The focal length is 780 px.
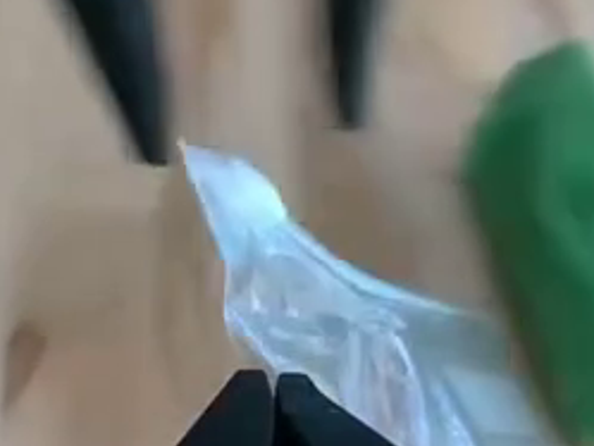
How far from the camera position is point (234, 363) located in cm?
22.5

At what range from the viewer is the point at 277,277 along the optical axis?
0.24 meters

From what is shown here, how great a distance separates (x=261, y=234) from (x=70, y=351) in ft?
0.24

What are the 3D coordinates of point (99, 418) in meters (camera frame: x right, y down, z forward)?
(-0.055, 0.054, 0.206)

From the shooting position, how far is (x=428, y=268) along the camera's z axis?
0.26m

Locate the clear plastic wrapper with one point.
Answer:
(380,356)

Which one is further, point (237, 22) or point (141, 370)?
point (237, 22)

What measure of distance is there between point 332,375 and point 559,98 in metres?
0.11

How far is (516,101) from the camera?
261 mm

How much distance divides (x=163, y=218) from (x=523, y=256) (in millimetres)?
112

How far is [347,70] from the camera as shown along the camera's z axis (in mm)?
126

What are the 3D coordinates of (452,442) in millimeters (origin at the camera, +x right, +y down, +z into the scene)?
(44, 64, 226)

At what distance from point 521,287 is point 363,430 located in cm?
17.6

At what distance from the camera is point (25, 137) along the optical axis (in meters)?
0.25

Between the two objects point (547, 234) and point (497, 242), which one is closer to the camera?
point (547, 234)

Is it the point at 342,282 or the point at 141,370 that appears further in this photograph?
the point at 342,282

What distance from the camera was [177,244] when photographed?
0.24 m

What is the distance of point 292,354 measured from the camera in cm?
23.0
